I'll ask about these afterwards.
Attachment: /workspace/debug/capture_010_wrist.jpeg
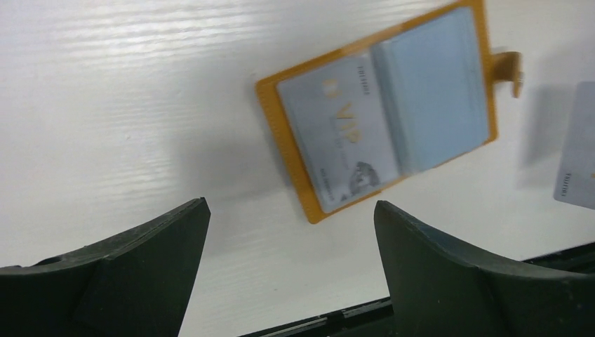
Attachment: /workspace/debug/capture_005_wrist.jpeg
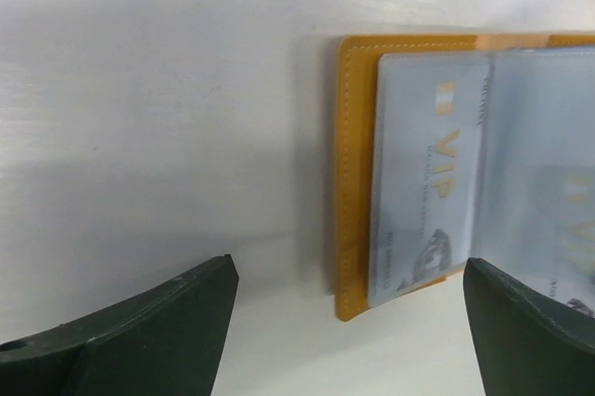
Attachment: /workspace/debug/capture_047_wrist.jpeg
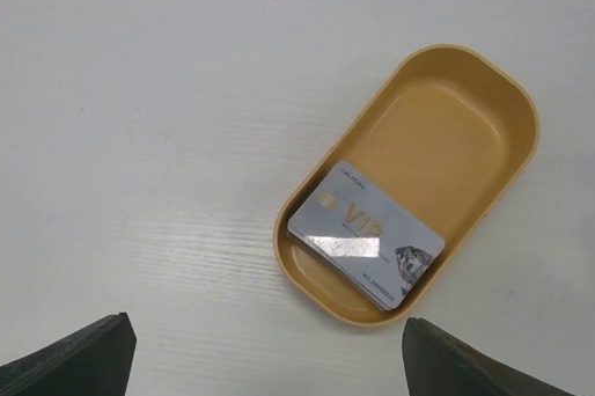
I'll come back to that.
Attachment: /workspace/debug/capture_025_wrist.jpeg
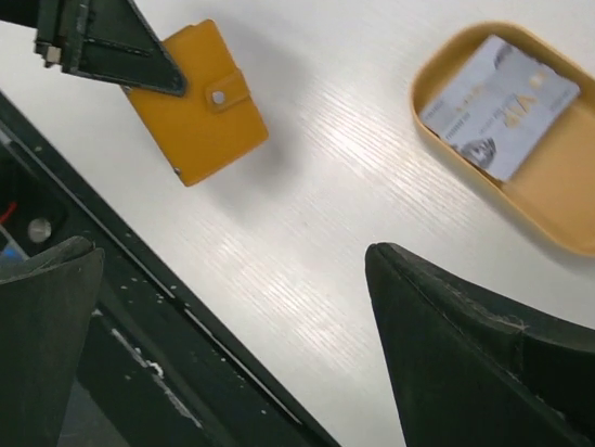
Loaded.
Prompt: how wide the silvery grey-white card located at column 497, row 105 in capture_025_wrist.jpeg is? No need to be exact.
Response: ~8 centimetres.

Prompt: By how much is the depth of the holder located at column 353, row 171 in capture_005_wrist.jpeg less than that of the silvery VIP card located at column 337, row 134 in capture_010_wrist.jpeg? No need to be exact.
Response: 4 centimetres.

